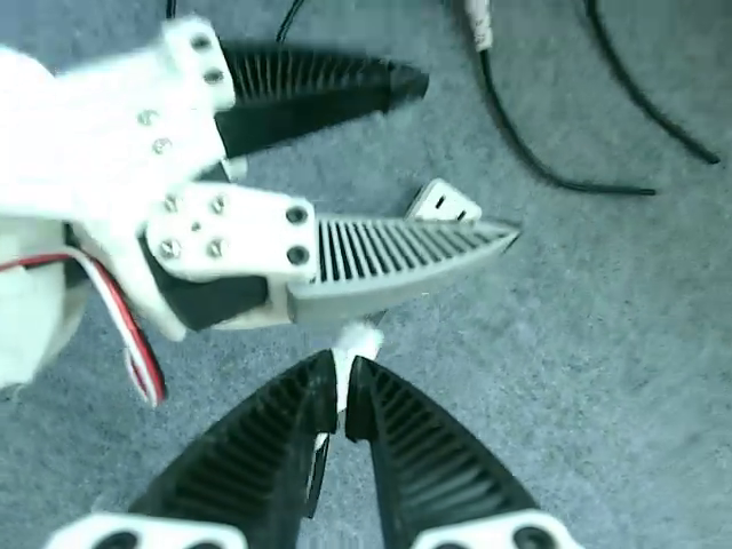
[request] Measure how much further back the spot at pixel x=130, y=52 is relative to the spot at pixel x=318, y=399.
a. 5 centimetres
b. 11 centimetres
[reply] b.
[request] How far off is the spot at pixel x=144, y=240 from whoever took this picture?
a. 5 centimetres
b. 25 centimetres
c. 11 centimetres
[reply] c.
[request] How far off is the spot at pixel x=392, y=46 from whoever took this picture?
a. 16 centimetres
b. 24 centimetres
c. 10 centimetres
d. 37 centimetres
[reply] b.
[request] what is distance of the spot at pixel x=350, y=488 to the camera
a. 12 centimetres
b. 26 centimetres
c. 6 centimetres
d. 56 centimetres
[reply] b.
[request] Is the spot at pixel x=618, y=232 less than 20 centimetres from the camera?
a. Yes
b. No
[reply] b.
